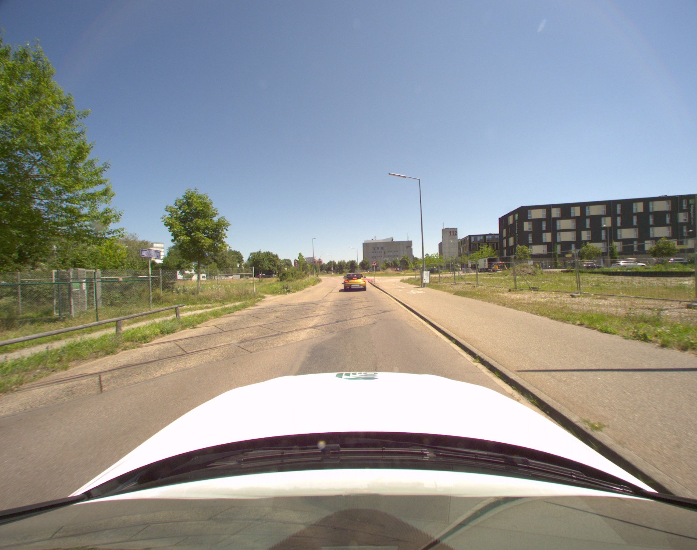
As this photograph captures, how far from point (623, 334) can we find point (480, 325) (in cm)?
254

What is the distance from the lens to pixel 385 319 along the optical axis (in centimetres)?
824

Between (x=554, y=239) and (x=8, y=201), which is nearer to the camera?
(x=8, y=201)

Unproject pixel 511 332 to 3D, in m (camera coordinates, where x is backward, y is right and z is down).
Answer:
(-5.72, 3.46, 1.27)

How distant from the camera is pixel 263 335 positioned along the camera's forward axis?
6747mm

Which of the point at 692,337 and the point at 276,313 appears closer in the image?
the point at 692,337

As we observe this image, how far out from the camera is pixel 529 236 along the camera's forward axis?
215 feet

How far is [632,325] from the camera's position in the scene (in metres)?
5.53

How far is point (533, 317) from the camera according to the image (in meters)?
7.31

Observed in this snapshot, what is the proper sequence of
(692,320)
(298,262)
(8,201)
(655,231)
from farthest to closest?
(655,231), (298,262), (8,201), (692,320)

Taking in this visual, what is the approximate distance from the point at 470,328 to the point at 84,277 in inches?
629

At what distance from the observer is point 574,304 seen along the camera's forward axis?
30.7ft

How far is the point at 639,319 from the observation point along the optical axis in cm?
602

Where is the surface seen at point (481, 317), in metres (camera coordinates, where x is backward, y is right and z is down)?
(-7.64, 3.75, 1.26)

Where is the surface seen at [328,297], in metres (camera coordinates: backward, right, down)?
(-16.54, -1.60, 1.49)

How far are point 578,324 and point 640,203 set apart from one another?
279 ft

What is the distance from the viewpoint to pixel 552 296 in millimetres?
11324

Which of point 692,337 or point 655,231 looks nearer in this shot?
point 692,337

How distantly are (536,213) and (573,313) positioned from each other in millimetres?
72341

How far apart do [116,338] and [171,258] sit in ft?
245

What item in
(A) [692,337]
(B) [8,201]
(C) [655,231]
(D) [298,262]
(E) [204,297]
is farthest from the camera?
(C) [655,231]

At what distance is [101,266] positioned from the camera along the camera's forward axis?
14232 millimetres

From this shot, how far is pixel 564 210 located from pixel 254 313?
79376 mm
